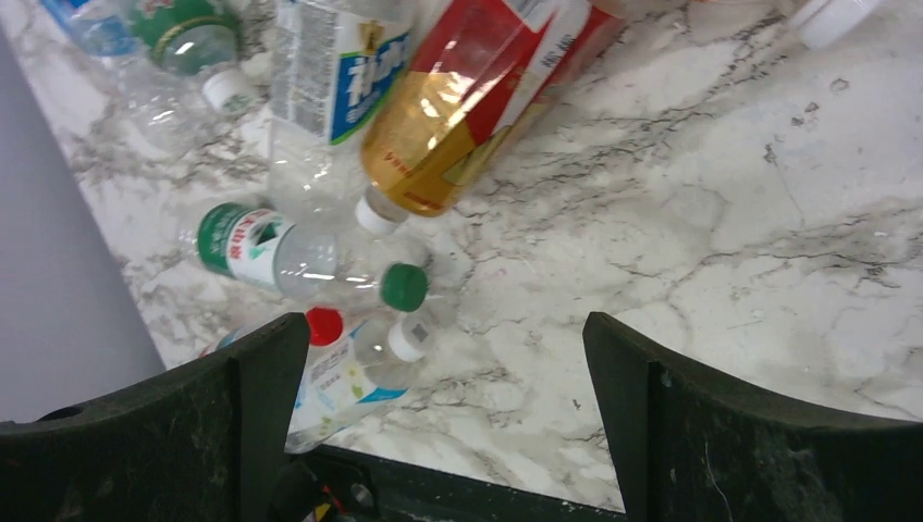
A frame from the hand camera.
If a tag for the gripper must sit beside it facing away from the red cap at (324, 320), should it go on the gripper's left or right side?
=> right
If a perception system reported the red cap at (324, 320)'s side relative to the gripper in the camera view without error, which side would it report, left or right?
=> left
